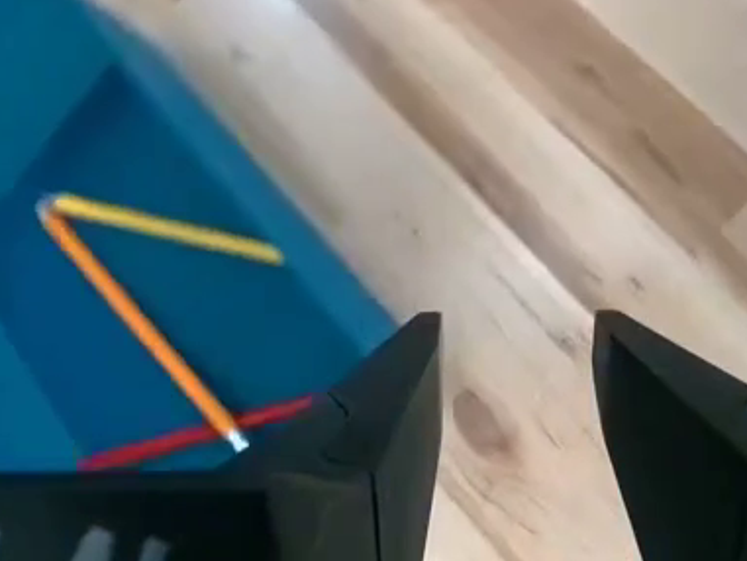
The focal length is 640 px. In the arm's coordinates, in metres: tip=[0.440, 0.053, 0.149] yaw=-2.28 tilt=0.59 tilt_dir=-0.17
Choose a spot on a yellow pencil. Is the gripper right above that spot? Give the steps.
Yellow pencil: pixel (75, 206)
Spot straight below the gripper: (615, 325)
Error right in the picture ~ -0.276 m
Error up in the picture ~ 0.059 m
Picture right, in the arm's axes = (cos(yaw), sin(yaw)) = (cos(-2.28), sin(-2.28)) = (-0.651, -0.759)
Picture up, in the arm's axes = (-sin(yaw), cos(yaw)) = (0.759, -0.651)
Move = error right * picture right + error up * picture up = -0.276 * (-0.651, -0.759) + 0.059 * (0.759, -0.651) = (0.224, 0.171) m
New position = tip + move = (0.440, 0.053) + (0.224, 0.171) = (0.664, 0.224) m
Length of the move = sqrt(0.224**2 + 0.171**2) = 0.282 m
Lined up (within 0.02 m)? 0.282 >= 0.02, so no
